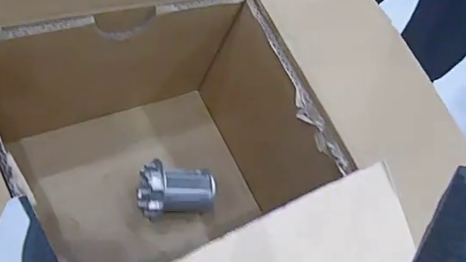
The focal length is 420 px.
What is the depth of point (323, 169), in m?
0.358
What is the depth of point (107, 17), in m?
0.308
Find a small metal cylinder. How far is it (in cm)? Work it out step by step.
Location: (162, 188)
Edges: (137, 189), (215, 189)
Size in pixels = 215 - 137 = 78 px
True size ~ 7.0 cm
Depth = focal length * true size / size in pixels = 420 * 7.0 / 78 = 37.7 cm
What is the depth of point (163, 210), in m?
0.381
